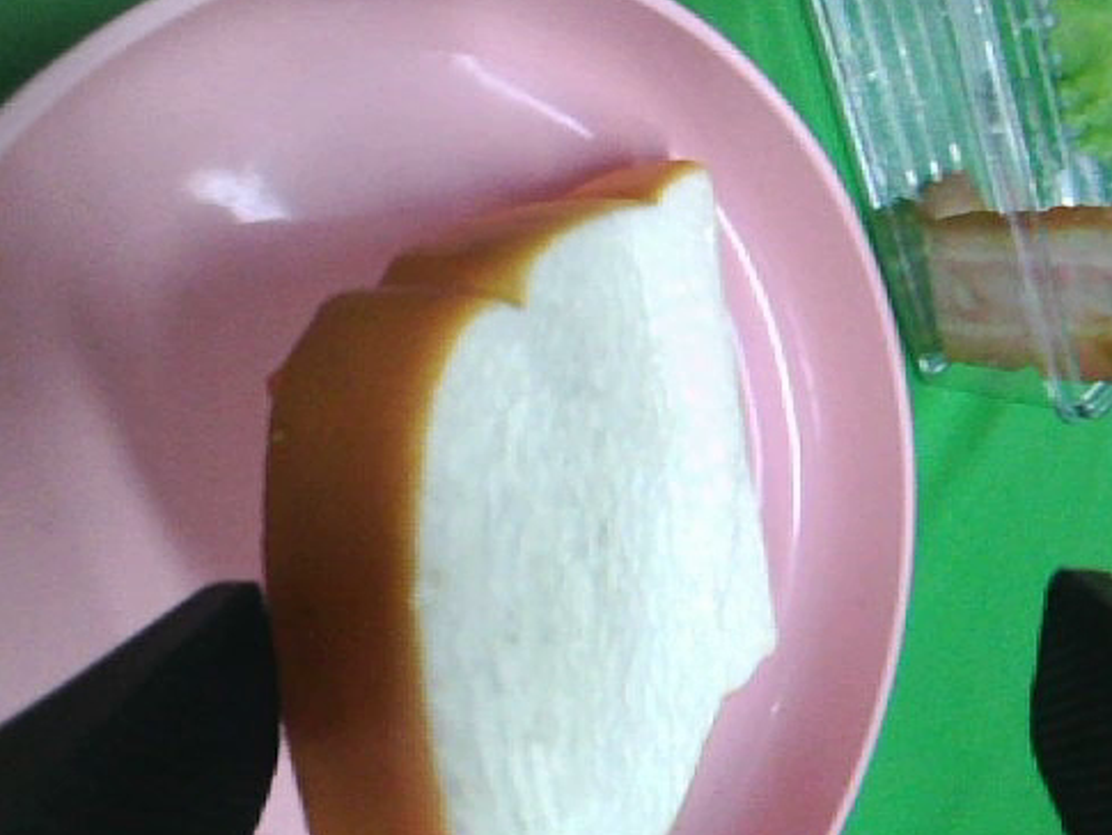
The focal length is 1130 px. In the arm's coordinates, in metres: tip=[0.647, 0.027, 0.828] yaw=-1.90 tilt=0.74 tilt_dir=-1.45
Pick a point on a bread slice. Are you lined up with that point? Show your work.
Bread slice: at (461, 820)
Where the gripper would land if it went straight down: (294, 513)
Gap right in the picture ~ -0.020 m (measured parallel to the ground, though from here the point appears right of the landing spot)
Gap up in the picture ~ -0.014 m
Picture right, in the arm's axes = (cos(yaw), sin(yaw)) = (cos(-1.90), sin(-1.90)) = (-0.323, -0.946)
Picture up, in the arm's axes = (-sin(yaw), cos(yaw)) = (0.946, -0.323)
Move = gap right * picture right + gap up * picture up = -0.020 * (-0.323, -0.946) + (-0.014) * (0.946, -0.323) = (-0.007, 0.023) m
Target = tip + move = (0.647, 0.027) + (-0.007, 0.023) = (0.640, 0.050) m
Distance to move = sqrt((-0.007)**2 + 0.023**2) = 0.024 m
Lined up (within 0.02 m)? 0.024 >= 0.02, so no
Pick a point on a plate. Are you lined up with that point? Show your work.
Plate: at (299, 115)
Where the gripper would land if it went straight down: (294, 513)
Gap right in the picture ~ 0.000 m
Gap up in the picture ~ 0.065 m
Picture right, in the arm's axes = (cos(yaw), sin(yaw)) = (cos(-1.90), sin(-1.90)) = (-0.323, -0.946)
Picture up, in the arm's axes = (-sin(yaw), cos(yaw)) = (0.946, -0.323)
Move = gap right * picture right + gap up * picture up = 0.000 * (-0.323, -0.946) + 0.065 * (0.946, -0.323) = (0.061, -0.021) m
Target = tip + move = (0.647, 0.027) + (0.061, -0.021) = (0.708, 0.006) m
Distance to move = sqrt(0.061**2 + (-0.021)**2) = 0.065 m
Lined up (within 0.02 m)? 0.065 >= 0.02, so no
